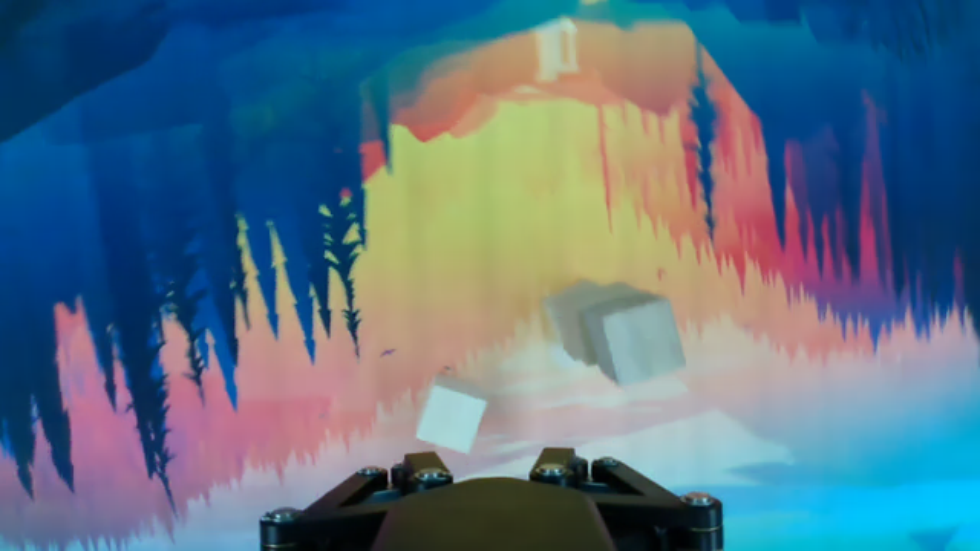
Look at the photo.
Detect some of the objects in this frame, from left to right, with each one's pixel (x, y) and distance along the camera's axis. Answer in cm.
1. white cube: [455, 407]; 36.5 cm
2. white cube: [634, 339]; 27.9 cm

